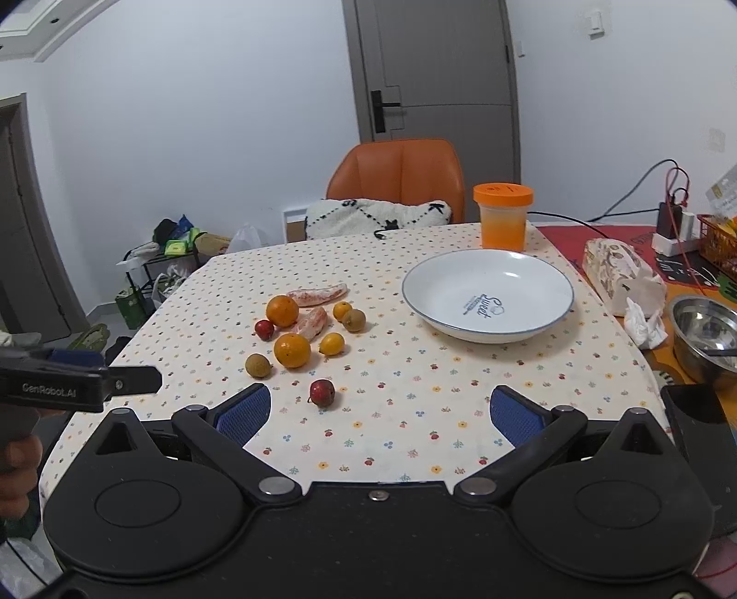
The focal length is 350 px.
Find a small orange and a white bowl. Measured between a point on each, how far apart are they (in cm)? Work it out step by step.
Small orange: pixel (282, 310), depth ≈ 41.4 cm
White bowl: pixel (479, 296), depth ≈ 43.0 cm
Offset in the image plane ≈ 24.9 cm
Depth offset = 43.0 − 41.4 = 1.6 cm
Straight-line distance = √(offset in the image plane² + depth offset²) = √(24.9² + 1.6²) = 25.0 cm
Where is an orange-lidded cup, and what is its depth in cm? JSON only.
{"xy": [502, 202], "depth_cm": 49.4}
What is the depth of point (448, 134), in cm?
166.0
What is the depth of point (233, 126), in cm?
161.8
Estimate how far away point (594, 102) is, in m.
0.888
